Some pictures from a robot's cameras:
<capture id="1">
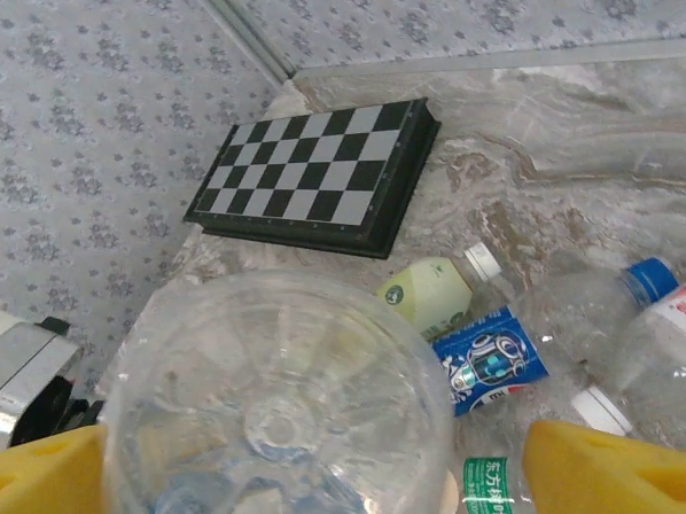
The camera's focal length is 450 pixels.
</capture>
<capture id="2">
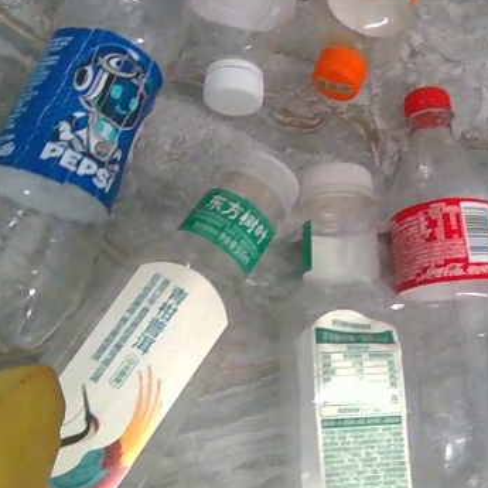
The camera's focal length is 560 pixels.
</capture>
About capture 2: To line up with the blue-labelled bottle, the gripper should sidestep left.
